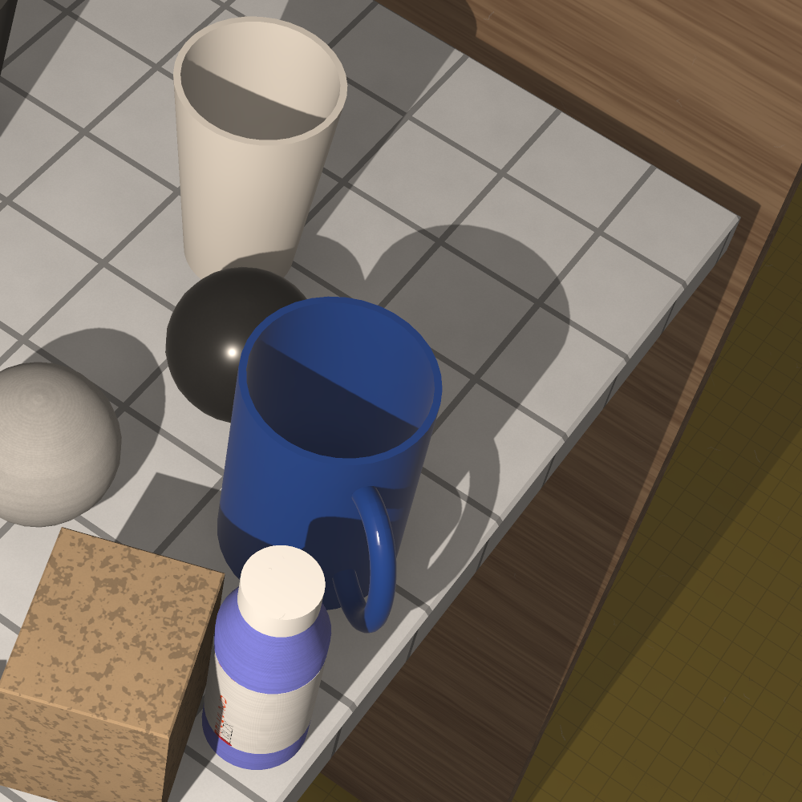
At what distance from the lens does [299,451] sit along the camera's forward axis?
2.479 feet

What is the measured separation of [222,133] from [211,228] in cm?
6.9

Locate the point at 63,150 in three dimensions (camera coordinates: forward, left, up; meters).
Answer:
(0.966, 0.158, 0.118)

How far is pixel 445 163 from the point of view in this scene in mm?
996

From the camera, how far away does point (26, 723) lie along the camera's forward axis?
2.405ft

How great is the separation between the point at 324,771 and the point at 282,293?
1.017 m

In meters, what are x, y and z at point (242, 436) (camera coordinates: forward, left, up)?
(0.779, 0.060, -0.014)

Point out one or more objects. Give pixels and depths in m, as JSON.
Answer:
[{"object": "ball", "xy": [54, 444], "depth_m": 0.802}, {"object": "bottle", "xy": [267, 660], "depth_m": 0.734}]

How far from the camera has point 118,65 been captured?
1.001 meters

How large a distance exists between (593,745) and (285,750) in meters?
1.105

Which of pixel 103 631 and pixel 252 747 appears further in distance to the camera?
pixel 252 747

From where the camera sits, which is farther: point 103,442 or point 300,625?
point 103,442

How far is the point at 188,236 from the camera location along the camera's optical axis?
0.917 m

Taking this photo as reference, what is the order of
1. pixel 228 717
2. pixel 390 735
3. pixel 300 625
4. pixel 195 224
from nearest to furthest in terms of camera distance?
pixel 300 625 → pixel 228 717 → pixel 195 224 → pixel 390 735

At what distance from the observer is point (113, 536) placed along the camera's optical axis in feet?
2.797

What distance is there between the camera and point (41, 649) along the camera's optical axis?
0.728m

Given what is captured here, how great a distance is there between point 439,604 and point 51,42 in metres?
0.349

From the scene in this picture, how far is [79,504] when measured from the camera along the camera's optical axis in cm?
82.0
